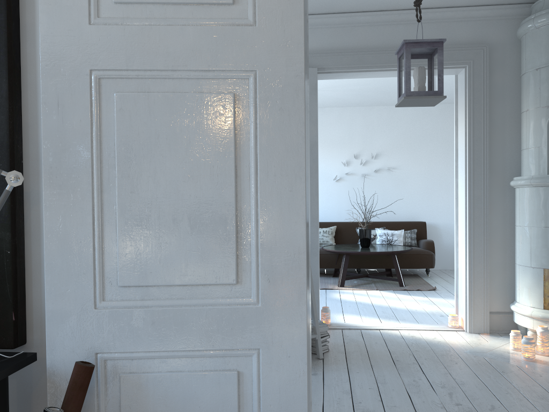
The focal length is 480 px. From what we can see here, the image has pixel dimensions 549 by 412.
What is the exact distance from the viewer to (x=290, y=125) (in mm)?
1226

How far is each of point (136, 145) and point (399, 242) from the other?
22.3ft

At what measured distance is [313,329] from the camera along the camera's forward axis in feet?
11.7

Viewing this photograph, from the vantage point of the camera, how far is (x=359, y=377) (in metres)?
3.12

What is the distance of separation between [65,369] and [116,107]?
2.22ft

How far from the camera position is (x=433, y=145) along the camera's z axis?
26.4 feet

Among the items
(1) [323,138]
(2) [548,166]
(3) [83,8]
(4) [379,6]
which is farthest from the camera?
(1) [323,138]

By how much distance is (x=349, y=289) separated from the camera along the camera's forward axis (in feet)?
20.7

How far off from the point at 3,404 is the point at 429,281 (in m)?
6.40

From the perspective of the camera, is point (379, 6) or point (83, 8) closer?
point (83, 8)

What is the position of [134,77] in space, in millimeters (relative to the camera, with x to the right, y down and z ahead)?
(-355, -348, 1207)

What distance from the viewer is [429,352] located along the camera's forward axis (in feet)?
11.9

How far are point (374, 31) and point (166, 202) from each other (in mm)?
3613

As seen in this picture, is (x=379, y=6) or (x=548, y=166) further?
(x=379, y=6)

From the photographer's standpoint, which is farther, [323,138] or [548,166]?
[323,138]

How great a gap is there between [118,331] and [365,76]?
377 cm

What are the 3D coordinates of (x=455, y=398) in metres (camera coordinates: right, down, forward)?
(1.06, 1.07, 2.78)

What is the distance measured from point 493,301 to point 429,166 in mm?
4260

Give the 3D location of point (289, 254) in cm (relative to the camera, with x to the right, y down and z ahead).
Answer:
(4, 10, 123)

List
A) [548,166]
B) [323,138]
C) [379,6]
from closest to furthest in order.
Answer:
[548,166]
[379,6]
[323,138]

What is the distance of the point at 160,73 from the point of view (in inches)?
47.5

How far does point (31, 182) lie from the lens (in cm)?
139

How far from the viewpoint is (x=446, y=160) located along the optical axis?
26.4ft
